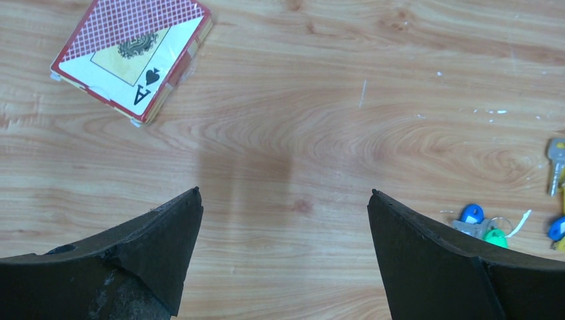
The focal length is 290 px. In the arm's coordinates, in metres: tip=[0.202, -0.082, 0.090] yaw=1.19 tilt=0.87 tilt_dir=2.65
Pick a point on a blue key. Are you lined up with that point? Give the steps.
Blue key: pixel (474, 215)
Going straight down, the gripper lands at: (271, 181)
Offset right in the picture ~ 0.182 m
Offset up in the picture ~ -0.029 m
Picture right, in the arm's axes = (cos(yaw), sin(yaw)) = (cos(1.19), sin(1.19)) = (0.372, 0.928)
Picture up, in the arm's axes = (-sin(yaw), cos(yaw)) = (-0.928, 0.372)
Move = offset right * picture right + offset up * picture up = 0.182 * (0.372, 0.928) + (-0.029) * (-0.928, 0.372) = (0.095, 0.158) m
Target = tip + move = (0.202, -0.082) + (0.095, 0.158) = (0.297, 0.076) m
Distance to move = sqrt(0.095**2 + 0.158**2) = 0.184 m
Lined up (within 0.02 m)? 0.184 >= 0.02, so no
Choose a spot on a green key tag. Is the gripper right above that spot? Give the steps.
Green key tag: pixel (495, 236)
Going straight down, the gripper lands at: (271, 181)
Offset right in the picture ~ 0.202 m
Offset up in the picture ~ -0.048 m
Picture right, in the arm's axes = (cos(yaw), sin(yaw)) = (cos(1.19), sin(1.19)) = (0.372, 0.928)
Picture up, in the arm's axes = (-sin(yaw), cos(yaw)) = (-0.928, 0.372)
Move = offset right * picture right + offset up * picture up = 0.202 * (0.372, 0.928) + (-0.048) * (-0.928, 0.372) = (0.120, 0.170) m
Target = tip + move = (0.202, -0.082) + (0.120, 0.170) = (0.322, 0.088) m
Distance to move = sqrt(0.120**2 + 0.170**2) = 0.208 m
Lined up (within 0.02 m)? 0.208 >= 0.02, so no
